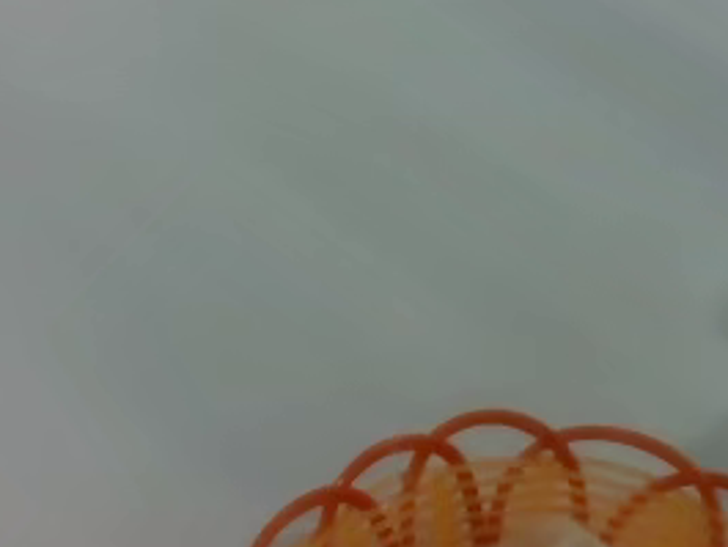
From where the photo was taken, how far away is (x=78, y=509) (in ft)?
1.29

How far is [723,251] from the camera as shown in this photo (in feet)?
1.92

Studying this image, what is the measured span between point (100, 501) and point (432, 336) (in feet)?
0.43

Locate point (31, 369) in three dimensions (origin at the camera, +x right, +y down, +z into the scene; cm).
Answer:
(-8.4, 2.4, 42.4)

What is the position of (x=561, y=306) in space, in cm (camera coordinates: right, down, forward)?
(6.2, 1.0, 52.6)

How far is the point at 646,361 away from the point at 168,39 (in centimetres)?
19.2

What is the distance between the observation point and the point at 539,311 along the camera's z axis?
0.52m

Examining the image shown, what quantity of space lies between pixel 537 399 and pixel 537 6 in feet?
0.80

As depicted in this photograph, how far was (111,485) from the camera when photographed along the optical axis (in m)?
0.40

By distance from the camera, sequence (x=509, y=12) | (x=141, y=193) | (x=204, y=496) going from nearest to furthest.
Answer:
1. (x=204, y=496)
2. (x=141, y=193)
3. (x=509, y=12)

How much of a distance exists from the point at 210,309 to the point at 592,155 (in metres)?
0.19

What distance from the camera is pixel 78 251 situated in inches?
18.36

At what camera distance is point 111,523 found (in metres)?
0.40

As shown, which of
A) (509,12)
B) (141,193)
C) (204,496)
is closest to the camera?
(204,496)

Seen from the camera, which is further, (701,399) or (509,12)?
(509,12)

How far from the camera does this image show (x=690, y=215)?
1.954 feet

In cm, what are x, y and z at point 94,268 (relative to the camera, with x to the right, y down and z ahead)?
(-7.4, -0.2, 46.3)

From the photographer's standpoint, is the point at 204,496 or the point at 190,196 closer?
the point at 204,496

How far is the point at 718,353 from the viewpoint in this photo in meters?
0.54

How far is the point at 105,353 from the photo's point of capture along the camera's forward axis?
0.44 metres
